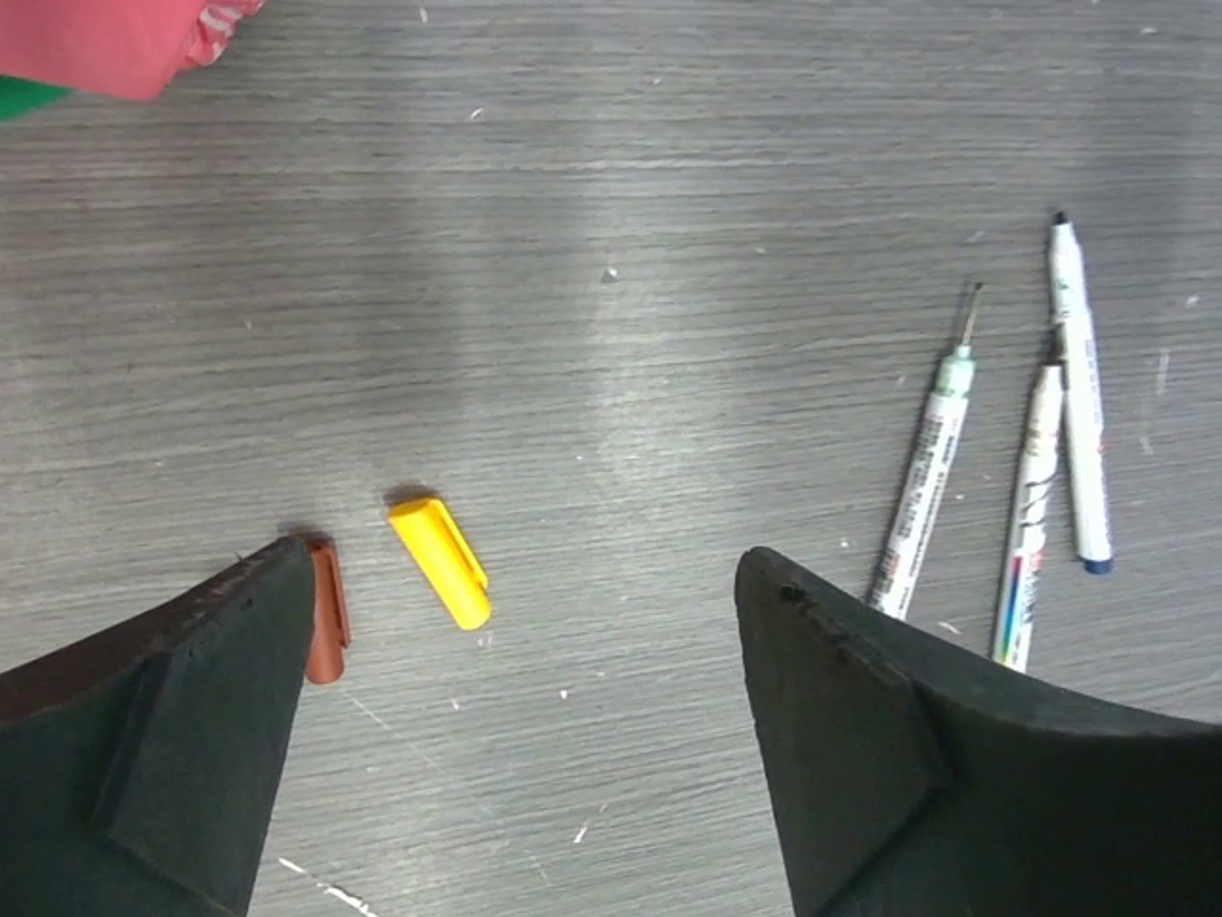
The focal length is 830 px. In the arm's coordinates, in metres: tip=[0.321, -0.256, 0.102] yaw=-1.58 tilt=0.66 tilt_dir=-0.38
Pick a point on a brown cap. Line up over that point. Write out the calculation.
Brown cap: at (337, 640)
Going straight down, the gripper lands at: (445, 453)
Error right in the picture ≈ -0.033 m
Error up in the picture ≈ -0.050 m
Picture right, in the arm's axes = (cos(yaw), sin(yaw)) = (cos(-1.58), sin(-1.58)) = (-0.009, -1.000)
Picture up, in the arm's axes = (-sin(yaw), cos(yaw)) = (1.000, -0.009)
Move = error right * picture right + error up * picture up = -0.033 * (-0.009, -1.000) + (-0.050) * (1.000, -0.009) = (-0.050, 0.033) m
Target = tip + move = (0.321, -0.256) + (-0.050, 0.033) = (0.271, -0.223) m
Distance to move = sqrt((-0.050)^2 + 0.033^2) = 0.060 m
Lined up before moving (within 0.02 m)? 0.060 >= 0.02, so no
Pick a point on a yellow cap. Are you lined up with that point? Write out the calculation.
Yellow cap: at (421, 520)
Going straight down, the gripper lands at: (445, 453)
Error right in the picture ≈ -0.009 m
Error up in the picture ≈ -0.015 m
Picture right, in the arm's axes = (cos(yaw), sin(yaw)) = (cos(-1.58), sin(-1.58)) = (-0.009, -1.000)
Picture up, in the arm's axes = (-sin(yaw), cos(yaw)) = (1.000, -0.009)
Move = error right * picture right + error up * picture up = -0.009 * (-0.009, -1.000) + (-0.015) * (1.000, -0.009) = (-0.015, 0.009) m
Target = tip + move = (0.321, -0.256) + (-0.015, 0.009) = (0.306, -0.247) m
Distance to move = sqrt((-0.015)^2 + 0.009^2) = 0.017 m
Lined up (within 0.02 m)? 0.017 < 0.02, so yes
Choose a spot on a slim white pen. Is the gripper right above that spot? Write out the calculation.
Slim white pen: at (1039, 453)
Going straight down, the gripper lands at: (445, 453)
Error right in the picture ≈ 0.196 m
Error up in the picture ≈ -0.011 m
Picture right, in the arm's axes = (cos(yaw), sin(yaw)) = (cos(-1.58), sin(-1.58)) = (-0.009, -1.000)
Picture up, in the arm's axes = (-sin(yaw), cos(yaw)) = (1.000, -0.009)
Move = error right * picture right + error up * picture up = 0.196 * (-0.009, -1.000) + (-0.011) * (1.000, -0.009) = (-0.013, -0.196) m
Target = tip + move = (0.321, -0.256) + (-0.013, -0.196) = (0.308, -0.452) m
Distance to move = sqrt((-0.013)^2 + (-0.196)^2) = 0.196 m
Lined up (within 0.02 m)? 0.196 >= 0.02, so no
